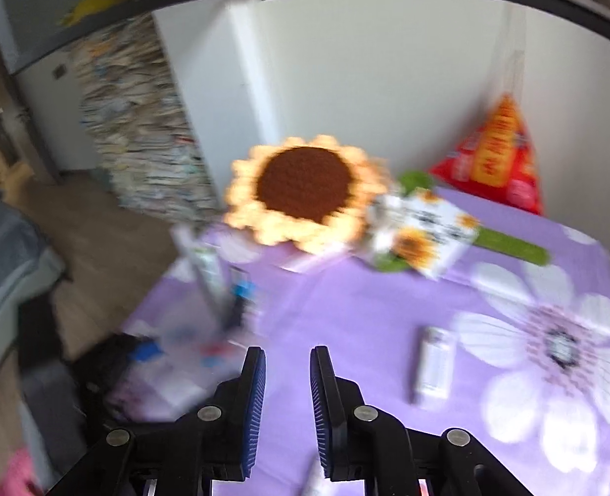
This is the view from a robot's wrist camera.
Input: Compare the depth of the surface at (552, 273) and the surface at (530, 227). Which is farther?
Output: surface at (530, 227)
Input: What is the depth value of the surface at (484, 456) (millimetres)?
Output: 52
Input: Checking: how far is the surface at (66, 306) from my camera right now (millimetres)?
Output: 1080
Input: checking depth order, the surface at (51, 192) or the surface at (333, 467) nearer the camera?
Output: surface at (333, 467)
Input: need distance the surface at (453, 434) to the surface at (333, 467)
Give it in millimetres.
Output: 33
Input: What is the depth value of the surface at (453, 434) (millimetres)?
Output: 63
Input: Please determine how far apart the surface at (66, 306) and the surface at (51, 192) are. Give it in millimetres.
Output: 1974
